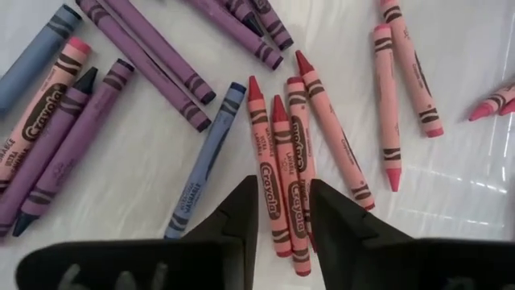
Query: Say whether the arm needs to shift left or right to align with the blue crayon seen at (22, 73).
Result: Left, that's it.
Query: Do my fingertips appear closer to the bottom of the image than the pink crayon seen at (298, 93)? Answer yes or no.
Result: Yes.
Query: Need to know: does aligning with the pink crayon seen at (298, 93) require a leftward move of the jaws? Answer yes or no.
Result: no
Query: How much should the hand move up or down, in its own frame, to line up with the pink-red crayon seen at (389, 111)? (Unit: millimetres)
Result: It's 22 mm up.
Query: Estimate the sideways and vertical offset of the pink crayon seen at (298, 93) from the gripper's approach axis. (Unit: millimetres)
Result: Go 10 mm right and 33 mm up.
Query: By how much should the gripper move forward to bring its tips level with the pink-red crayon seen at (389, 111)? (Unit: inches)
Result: Still 2.0 in.
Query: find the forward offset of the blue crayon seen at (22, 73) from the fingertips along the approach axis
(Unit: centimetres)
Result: Around 2.7 cm to go.
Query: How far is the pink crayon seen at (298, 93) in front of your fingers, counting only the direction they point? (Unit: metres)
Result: 0.045 m.
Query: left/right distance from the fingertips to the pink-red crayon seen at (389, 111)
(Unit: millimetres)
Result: That's 63 mm right.
